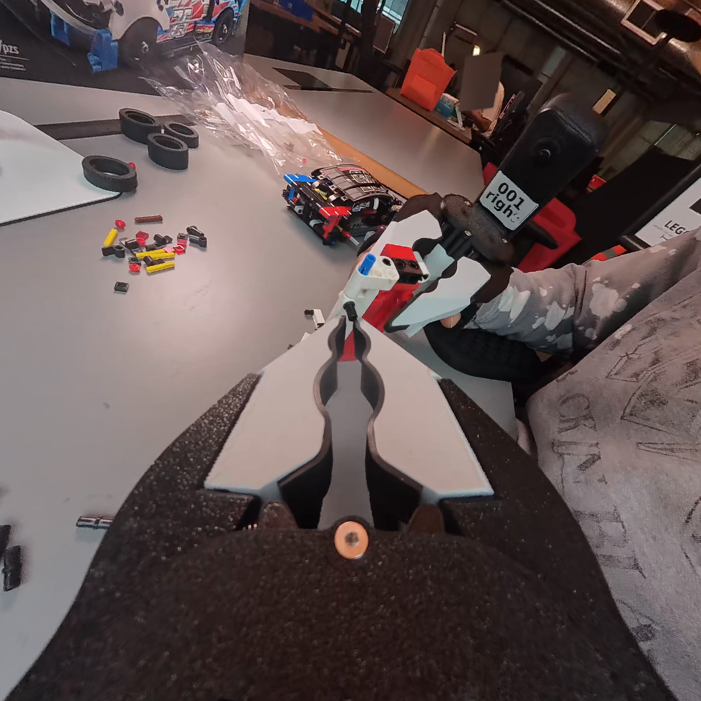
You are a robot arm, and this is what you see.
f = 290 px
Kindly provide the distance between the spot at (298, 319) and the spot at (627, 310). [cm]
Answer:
36.3 cm
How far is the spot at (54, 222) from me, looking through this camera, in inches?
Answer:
9.8 in
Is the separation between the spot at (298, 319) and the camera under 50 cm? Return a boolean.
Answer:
True
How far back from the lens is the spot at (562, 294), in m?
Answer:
0.369 m
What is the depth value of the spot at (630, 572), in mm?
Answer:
176 mm
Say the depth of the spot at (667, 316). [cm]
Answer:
24.9 cm
